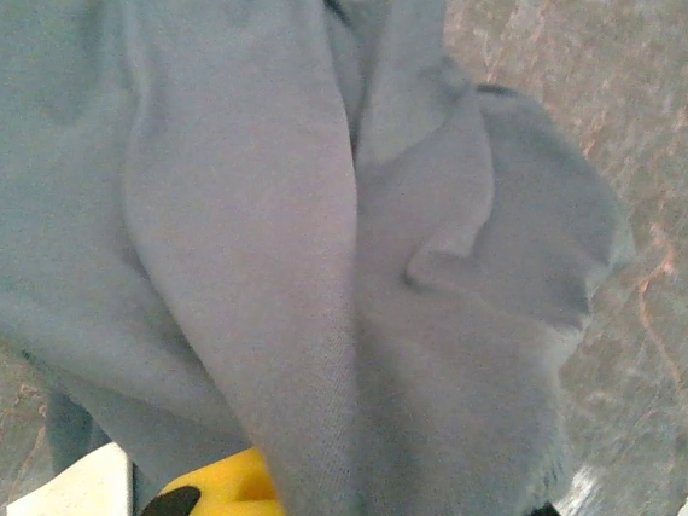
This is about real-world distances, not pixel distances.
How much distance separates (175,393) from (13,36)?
26.1 cm

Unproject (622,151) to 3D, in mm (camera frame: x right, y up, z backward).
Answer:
(199, 76, -338)

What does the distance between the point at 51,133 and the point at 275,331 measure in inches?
7.30

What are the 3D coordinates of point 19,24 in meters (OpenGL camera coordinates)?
(-0.212, 0.152, -0.304)

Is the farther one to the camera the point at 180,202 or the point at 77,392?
the point at 180,202

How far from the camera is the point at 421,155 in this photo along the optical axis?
12.05 inches

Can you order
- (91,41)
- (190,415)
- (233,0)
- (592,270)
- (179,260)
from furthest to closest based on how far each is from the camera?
(233,0) > (91,41) > (592,270) > (179,260) > (190,415)

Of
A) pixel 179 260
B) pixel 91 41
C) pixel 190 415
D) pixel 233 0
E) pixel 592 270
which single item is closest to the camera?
pixel 190 415

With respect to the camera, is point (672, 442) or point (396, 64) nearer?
point (672, 442)

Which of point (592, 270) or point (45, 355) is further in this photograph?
point (592, 270)

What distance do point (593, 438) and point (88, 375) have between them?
0.829ft

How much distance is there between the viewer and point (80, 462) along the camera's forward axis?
21.0 cm

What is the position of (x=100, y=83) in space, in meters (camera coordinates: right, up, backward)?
(-0.153, 0.109, -0.294)

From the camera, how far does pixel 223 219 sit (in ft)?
0.825

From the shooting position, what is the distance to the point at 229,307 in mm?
223

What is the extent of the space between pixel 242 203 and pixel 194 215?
0.084 feet

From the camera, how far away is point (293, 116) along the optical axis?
0.295m

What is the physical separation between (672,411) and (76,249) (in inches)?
13.08

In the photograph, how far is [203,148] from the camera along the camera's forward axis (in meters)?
0.274

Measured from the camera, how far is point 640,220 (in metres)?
0.313

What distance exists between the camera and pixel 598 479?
0.240 meters

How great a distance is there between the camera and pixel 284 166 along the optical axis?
0.276 meters

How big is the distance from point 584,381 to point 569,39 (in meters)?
0.282
